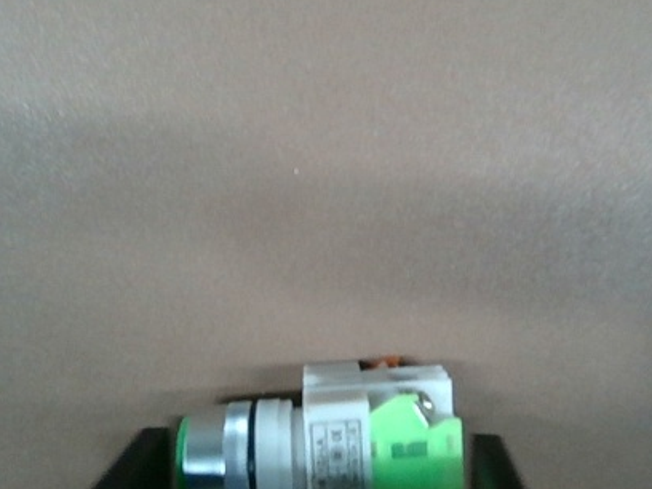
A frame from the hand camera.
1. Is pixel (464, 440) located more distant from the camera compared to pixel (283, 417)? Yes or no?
yes
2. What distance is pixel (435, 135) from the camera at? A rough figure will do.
151 mm
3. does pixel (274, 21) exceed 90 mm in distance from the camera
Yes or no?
yes
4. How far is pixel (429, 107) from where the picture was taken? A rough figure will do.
150 mm
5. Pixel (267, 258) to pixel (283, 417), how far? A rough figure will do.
39 mm
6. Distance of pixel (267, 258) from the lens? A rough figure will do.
153 mm
